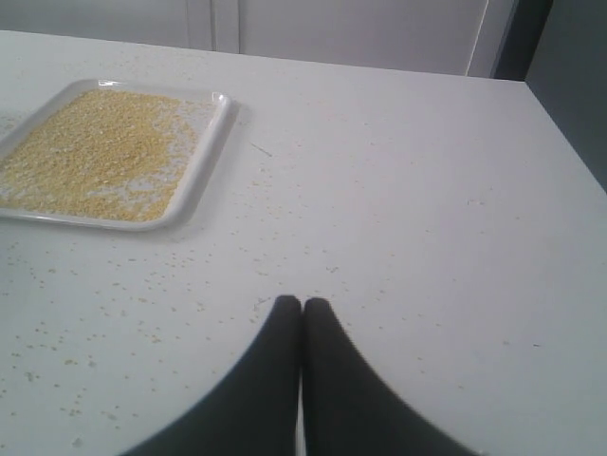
- relative depth pixel <179, 142> wrt pixel <44, 389>: 21.4 centimeters
- relative depth pixel <150, 263> wrt pixel <171, 341>: 5.2 centimeters
- relative depth pixel <399, 300> wrt pixel <45, 362>: 5.4 centimeters
- depth of pixel <603, 256>: 38.1 centimeters
- point-to-point distance pixel <45, 362>–pixel <44, 389>: 1.9 centimeters
- distance pixel <150, 263> to pixel <179, 142>: 17.1 centimeters
